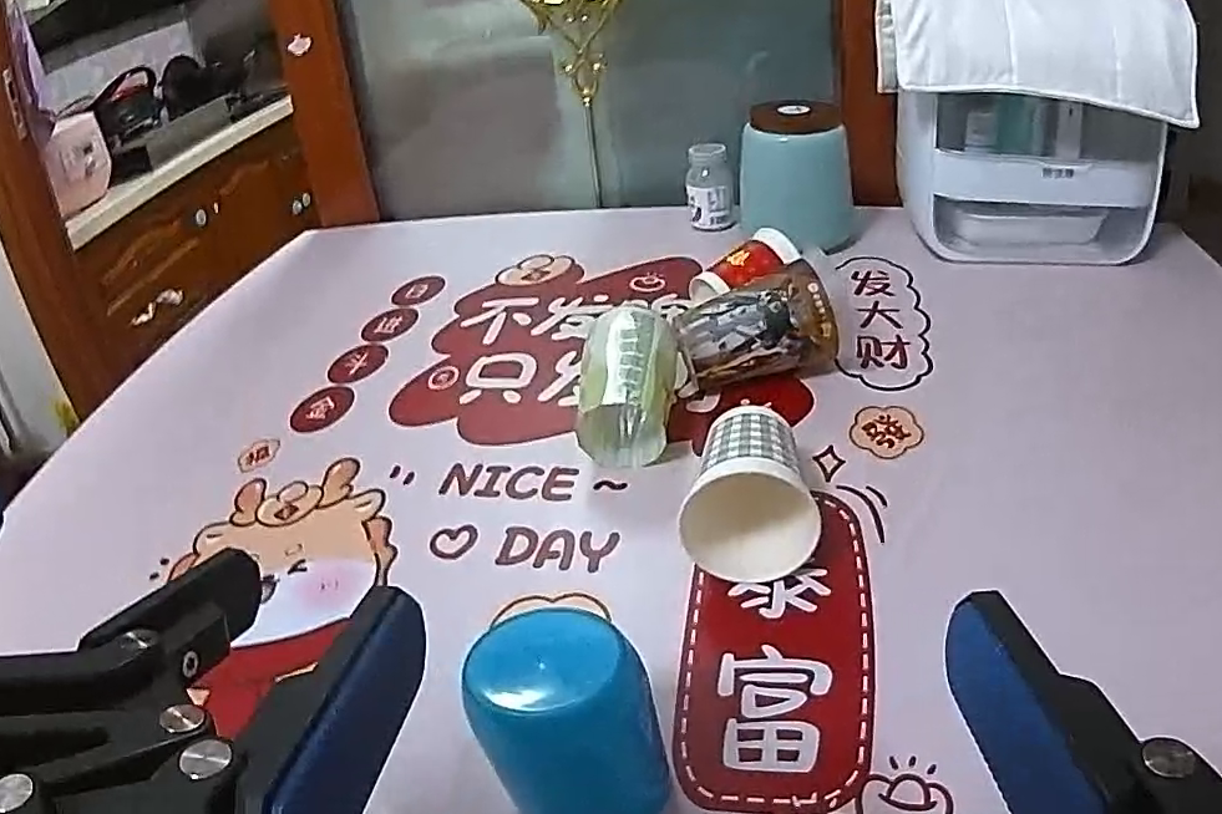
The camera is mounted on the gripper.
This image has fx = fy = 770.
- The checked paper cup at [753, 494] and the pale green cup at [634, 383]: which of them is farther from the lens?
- The pale green cup.
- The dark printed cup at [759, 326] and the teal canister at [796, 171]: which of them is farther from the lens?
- The teal canister.
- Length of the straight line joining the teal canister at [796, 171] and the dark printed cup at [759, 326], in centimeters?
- roughly 23.4 cm
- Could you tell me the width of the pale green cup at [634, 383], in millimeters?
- It measures about 62 mm.
